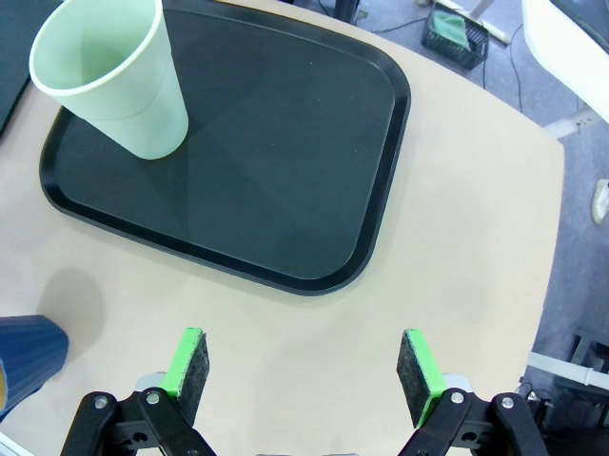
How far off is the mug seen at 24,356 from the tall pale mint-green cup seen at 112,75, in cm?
~22 centimeters.
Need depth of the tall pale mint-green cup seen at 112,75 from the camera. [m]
~0.14 meters.
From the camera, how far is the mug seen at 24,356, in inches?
~8 inches.
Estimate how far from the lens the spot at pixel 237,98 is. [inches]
~12 inches.
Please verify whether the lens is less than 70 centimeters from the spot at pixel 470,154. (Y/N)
Y.
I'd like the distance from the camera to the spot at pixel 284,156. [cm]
~31 centimeters.
